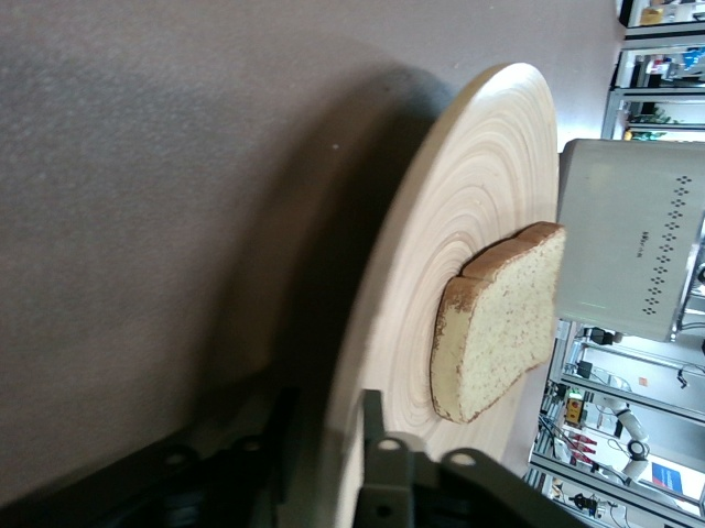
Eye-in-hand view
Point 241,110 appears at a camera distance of 0.117 metres.
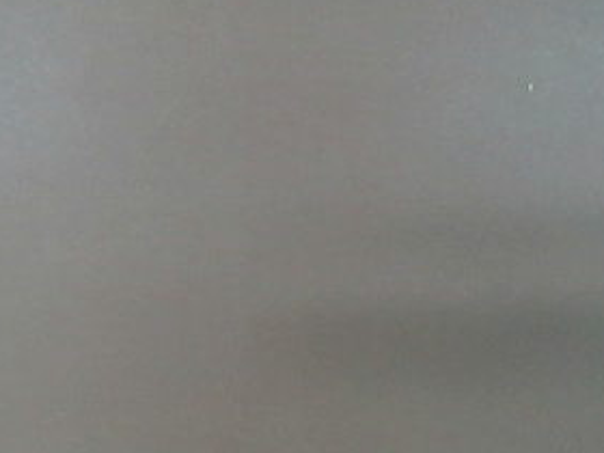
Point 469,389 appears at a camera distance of 0.648 metres.
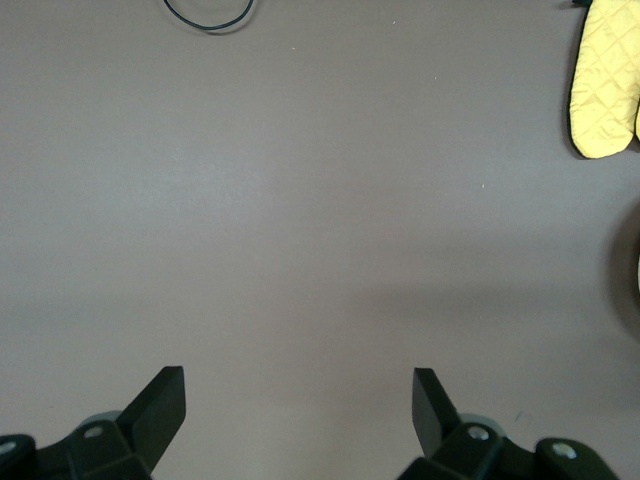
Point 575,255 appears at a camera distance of 0.607 metres.
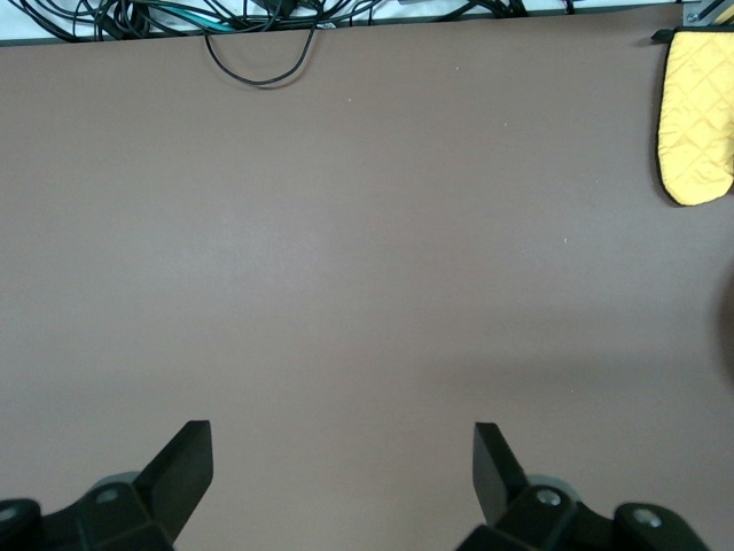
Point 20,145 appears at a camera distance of 0.646 metres.
